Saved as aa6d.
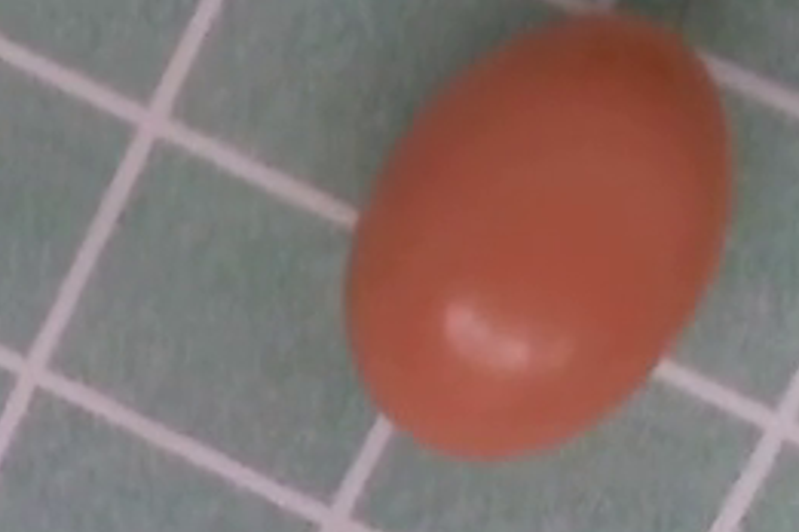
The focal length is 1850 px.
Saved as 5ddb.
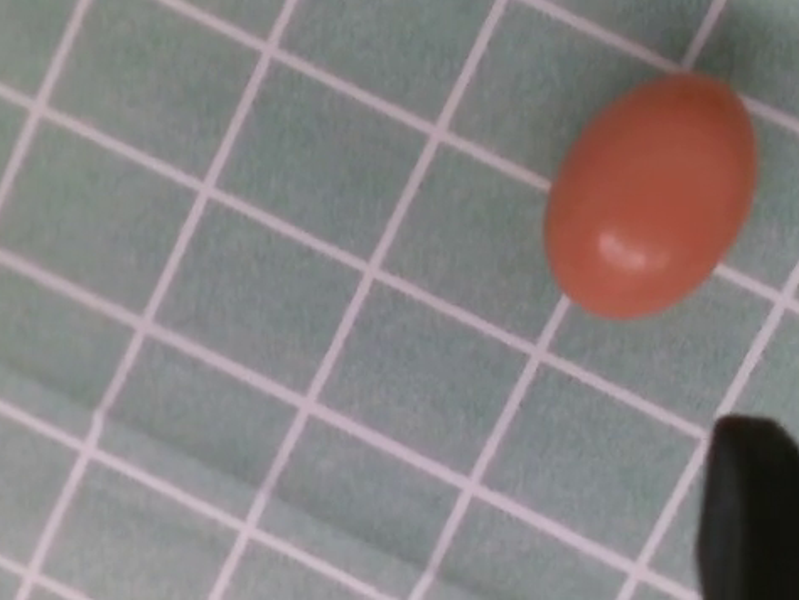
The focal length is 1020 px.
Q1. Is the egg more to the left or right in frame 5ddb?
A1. Right.

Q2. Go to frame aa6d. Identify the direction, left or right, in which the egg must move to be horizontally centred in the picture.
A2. Left.

